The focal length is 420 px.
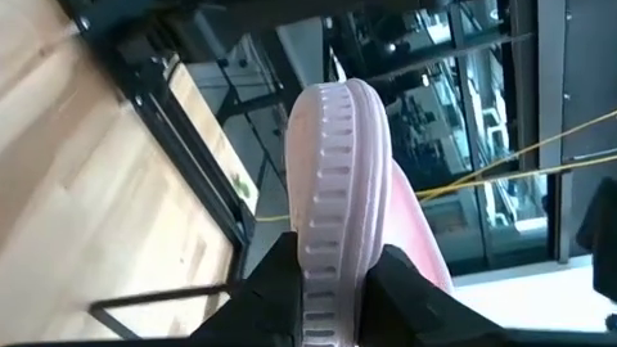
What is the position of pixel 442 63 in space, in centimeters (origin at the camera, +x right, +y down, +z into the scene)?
(124.6, -102.0, 394.4)

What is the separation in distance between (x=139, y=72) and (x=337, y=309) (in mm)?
523

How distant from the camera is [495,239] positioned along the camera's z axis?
5274 millimetres

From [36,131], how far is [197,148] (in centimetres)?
27.8

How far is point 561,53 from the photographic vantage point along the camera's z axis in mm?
3632

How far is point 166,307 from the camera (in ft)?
1.677

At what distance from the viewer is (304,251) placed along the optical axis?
8.6 centimetres

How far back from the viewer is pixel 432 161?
4.620 meters

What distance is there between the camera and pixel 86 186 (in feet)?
1.434

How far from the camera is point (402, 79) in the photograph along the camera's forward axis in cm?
407.7

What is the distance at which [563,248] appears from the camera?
4879 mm

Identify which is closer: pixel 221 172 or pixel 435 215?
pixel 221 172

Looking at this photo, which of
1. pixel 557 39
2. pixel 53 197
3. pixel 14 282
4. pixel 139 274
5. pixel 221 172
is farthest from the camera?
pixel 557 39

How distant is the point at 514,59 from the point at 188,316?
12.942 ft

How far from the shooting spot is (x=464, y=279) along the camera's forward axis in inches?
207.71

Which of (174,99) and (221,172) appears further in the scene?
(221,172)

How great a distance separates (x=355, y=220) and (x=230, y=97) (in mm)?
3062

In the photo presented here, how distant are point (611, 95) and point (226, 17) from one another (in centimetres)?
444.4

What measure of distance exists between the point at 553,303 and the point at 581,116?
2180 mm

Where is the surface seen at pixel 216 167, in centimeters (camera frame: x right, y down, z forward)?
(-15.6, -0.9, 70.0)

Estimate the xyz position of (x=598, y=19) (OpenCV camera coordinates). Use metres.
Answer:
(2.327, -1.234, 3.443)

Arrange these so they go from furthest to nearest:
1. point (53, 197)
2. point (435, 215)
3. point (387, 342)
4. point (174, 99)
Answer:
point (435, 215), point (174, 99), point (53, 197), point (387, 342)

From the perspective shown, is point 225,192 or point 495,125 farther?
point 495,125
